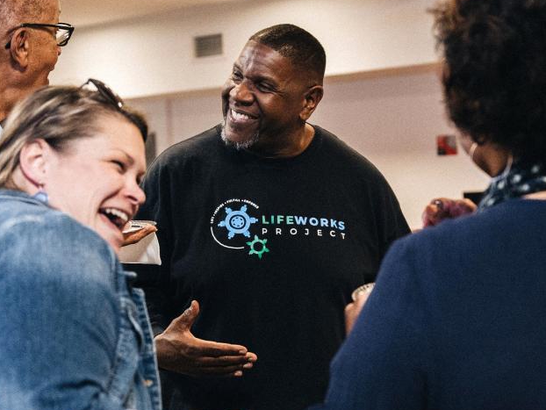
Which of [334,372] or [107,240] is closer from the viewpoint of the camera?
[334,372]

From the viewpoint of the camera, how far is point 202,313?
9.46ft

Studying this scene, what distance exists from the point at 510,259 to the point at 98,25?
9.48 m

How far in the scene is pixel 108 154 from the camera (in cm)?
163

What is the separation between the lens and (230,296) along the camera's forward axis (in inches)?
112

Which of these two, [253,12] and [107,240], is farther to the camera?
[253,12]

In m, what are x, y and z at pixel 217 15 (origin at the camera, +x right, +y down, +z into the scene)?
(-0.41, -1.41, 9.38)

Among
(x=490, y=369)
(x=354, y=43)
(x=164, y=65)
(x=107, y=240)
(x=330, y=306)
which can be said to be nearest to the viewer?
(x=490, y=369)

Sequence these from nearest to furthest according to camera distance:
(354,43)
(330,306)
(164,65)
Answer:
(330,306), (354,43), (164,65)

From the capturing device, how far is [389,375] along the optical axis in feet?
4.21

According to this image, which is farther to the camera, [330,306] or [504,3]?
[330,306]

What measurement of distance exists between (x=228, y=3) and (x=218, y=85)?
2.00ft

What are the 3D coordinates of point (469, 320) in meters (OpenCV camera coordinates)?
(0.20, 0.12, 1.27)

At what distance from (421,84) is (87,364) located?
7.32m

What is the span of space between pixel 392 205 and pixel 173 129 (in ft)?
24.8

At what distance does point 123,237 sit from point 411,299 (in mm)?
572

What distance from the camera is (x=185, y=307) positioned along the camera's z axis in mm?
2911

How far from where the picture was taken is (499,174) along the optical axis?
1413 millimetres

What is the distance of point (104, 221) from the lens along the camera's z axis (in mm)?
1643

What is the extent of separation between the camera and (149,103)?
10.7 meters

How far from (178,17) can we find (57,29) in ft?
23.8

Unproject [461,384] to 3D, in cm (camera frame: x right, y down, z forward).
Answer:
(19, 18, 128)

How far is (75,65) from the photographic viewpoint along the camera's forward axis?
427 inches
